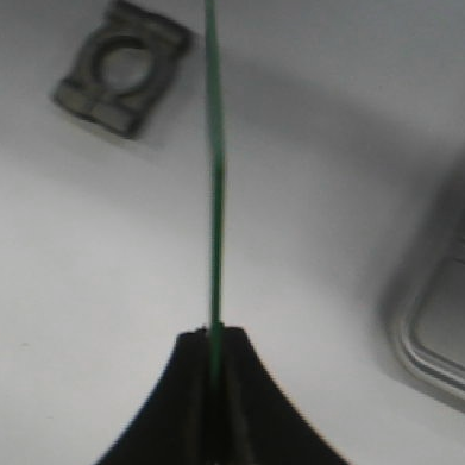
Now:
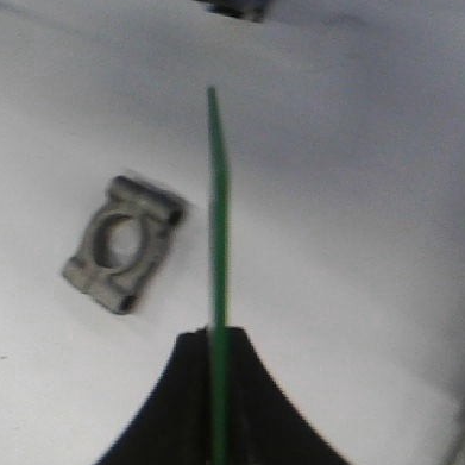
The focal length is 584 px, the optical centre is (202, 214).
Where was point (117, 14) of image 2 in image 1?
out of view
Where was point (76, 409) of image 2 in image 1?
[72, 234]
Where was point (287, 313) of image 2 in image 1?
[300, 132]
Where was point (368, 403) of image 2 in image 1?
[375, 202]
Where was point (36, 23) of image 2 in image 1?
out of view
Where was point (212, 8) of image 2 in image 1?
out of view
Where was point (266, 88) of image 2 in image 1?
out of view
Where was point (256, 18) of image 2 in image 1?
out of view
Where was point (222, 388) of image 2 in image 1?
on the gripper
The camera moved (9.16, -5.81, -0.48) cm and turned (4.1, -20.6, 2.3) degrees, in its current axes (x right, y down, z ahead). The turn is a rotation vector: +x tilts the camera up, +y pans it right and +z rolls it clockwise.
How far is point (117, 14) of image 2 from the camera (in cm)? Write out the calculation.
Same point in image 1: out of view, so can't triangulate
Estimated depth ≈ 30.2 cm
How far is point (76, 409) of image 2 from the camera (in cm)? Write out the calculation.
Same point in image 1: (72, 234)
Lens distortion: small
Corrected for the turn = (72, 234) rotated by (-4.1, 20.6, -2.3) degrees = (286, 277)
Shift in x = 286 − 76 = 210 px
Pixels from centre = 286 − 202 = 84 px
Depth = (focal length × move right − pixels from centre × move ahead) / shift = (584 × 9.16 − 84 × (-0.48)) / 210 = (5349.44 − (-40.32)) / 210 = 5389.76 / 210 = 25.7 cm
